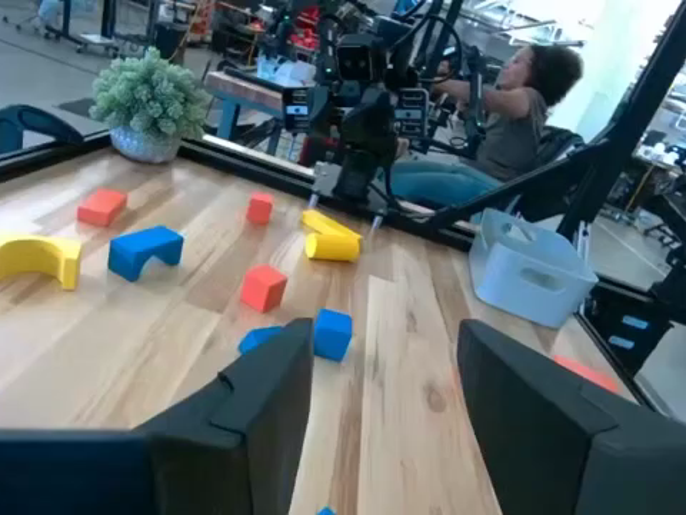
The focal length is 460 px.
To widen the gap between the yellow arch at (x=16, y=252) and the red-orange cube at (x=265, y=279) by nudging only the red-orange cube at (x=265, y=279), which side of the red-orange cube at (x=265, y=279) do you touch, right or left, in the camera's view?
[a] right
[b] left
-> b
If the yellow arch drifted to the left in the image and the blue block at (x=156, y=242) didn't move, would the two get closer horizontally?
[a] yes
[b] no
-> b
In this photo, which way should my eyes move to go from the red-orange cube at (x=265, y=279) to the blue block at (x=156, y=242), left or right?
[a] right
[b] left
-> b
